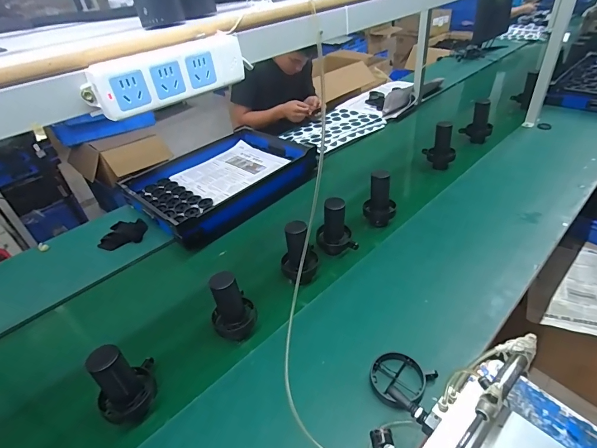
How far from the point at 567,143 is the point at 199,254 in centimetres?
147.9

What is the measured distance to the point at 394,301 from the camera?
0.777 metres

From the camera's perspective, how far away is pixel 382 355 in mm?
679

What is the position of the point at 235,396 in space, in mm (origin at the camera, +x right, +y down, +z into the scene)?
(-123, 334, 661)

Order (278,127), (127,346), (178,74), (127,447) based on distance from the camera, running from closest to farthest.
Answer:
(178,74)
(127,447)
(127,346)
(278,127)

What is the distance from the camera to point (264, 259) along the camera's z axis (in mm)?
986

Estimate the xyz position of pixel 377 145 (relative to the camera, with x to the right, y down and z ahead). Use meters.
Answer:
(0.397, -0.390, 1.700)

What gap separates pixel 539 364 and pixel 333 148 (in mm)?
1254

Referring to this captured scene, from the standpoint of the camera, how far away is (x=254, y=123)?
1.806m

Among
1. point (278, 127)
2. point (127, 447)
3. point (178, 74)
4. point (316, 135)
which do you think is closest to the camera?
point (178, 74)

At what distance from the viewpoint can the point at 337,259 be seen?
0.962 meters

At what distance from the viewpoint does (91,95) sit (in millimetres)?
354

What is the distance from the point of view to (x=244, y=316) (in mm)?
765

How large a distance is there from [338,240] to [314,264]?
118 mm

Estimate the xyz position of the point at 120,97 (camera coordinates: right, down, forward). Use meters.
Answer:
(-0.183, -0.130, 0.350)

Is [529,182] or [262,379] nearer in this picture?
[262,379]

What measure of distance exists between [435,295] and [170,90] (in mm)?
682

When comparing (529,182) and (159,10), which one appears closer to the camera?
(159,10)

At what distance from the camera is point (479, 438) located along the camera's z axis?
1.450ft

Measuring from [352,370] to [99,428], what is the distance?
0.504 meters

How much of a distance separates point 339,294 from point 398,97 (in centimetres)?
133.0

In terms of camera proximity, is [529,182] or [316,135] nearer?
[529,182]

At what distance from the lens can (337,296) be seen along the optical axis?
80.1 cm
